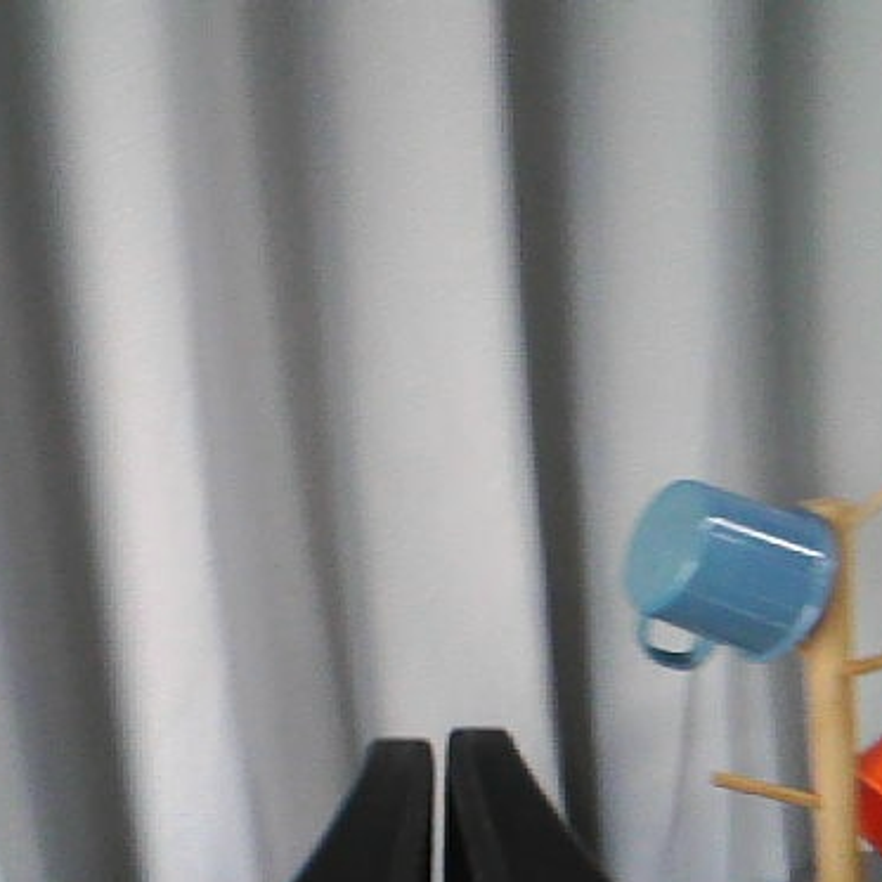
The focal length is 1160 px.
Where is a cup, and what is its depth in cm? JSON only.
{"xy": [729, 568], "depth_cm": 52.0}
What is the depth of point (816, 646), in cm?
58.5
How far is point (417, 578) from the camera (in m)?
0.65
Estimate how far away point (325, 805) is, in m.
0.64
